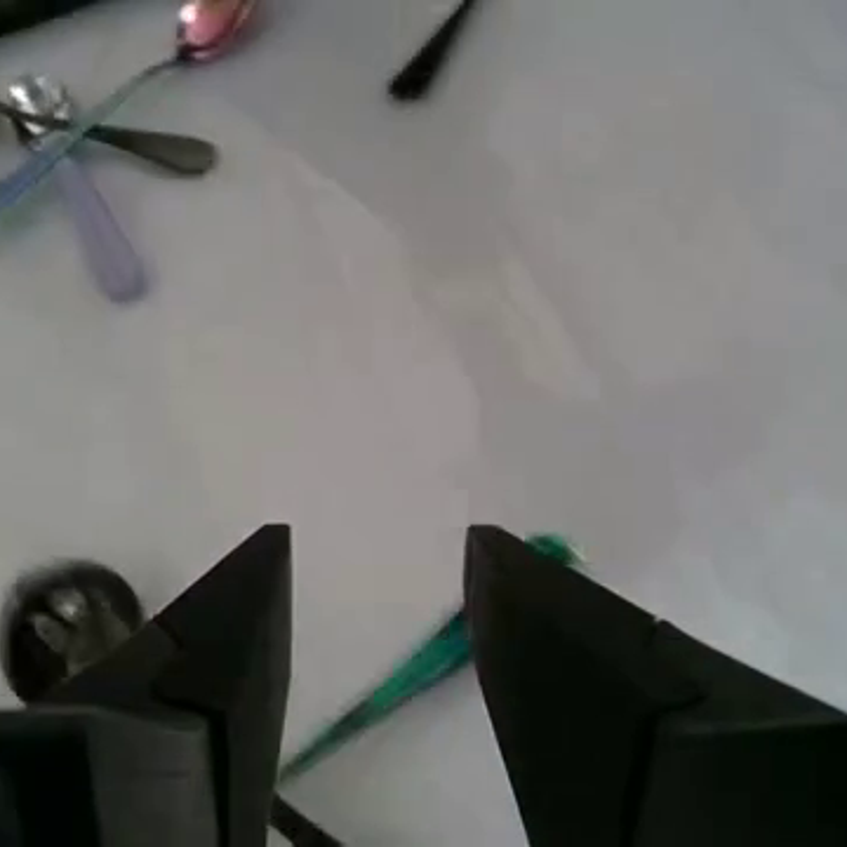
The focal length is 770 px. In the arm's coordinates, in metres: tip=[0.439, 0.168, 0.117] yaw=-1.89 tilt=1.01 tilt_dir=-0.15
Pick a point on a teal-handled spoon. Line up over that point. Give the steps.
Teal-handled spoon: pixel (422, 669)
Where the gripper would land: (462, 748)
Gap right in the picture: about -0.008 m
Gap up in the picture: about 0.021 m
Picture right, in the arm's axes = (cos(yaw), sin(yaw)) = (cos(-1.89), sin(-1.89)) = (-0.314, -0.949)
Picture up, in the arm's axes = (-sin(yaw), cos(yaw)) = (0.949, -0.314)
Move = gap right * picture right + gap up * picture up = -0.008 * (-0.314, -0.949) + 0.021 * (0.949, -0.314) = (0.022, 0.001) m
New position = tip + move = (0.439, 0.168) + (0.022, 0.001) = (0.461, 0.169) m
Length of the move = sqrt(0.022^2 + 0.001^2) = 0.022 m
Lined up to begin with (within 0.02 m)? 0.022 >= 0.02, so no
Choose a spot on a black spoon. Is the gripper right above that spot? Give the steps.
Black spoon: pixel (69, 617)
Where the gripper would land: (462, 748)
Gap right in the picture: about -0.109 m
Gap up in the picture: about 0.040 m
Picture right, in the arm's axes = (cos(yaw), sin(yaw)) = (cos(-1.89), sin(-1.89)) = (-0.314, -0.949)
Picture up, in the arm's axes = (-sin(yaw), cos(yaw)) = (0.949, -0.314)
Move = gap right * picture right + gap up * picture up = -0.109 * (-0.314, -0.949) + 0.040 * (0.949, -0.314) = (0.072, 0.091) m
New position = tip + move = (0.439, 0.168) + (0.072, 0.091) = (0.511, 0.259) m
Length of the move = sqrt(0.072^2 + 0.091^2) = 0.116 m
Lined up (within 0.02 m)? 0.116 >= 0.02, so no
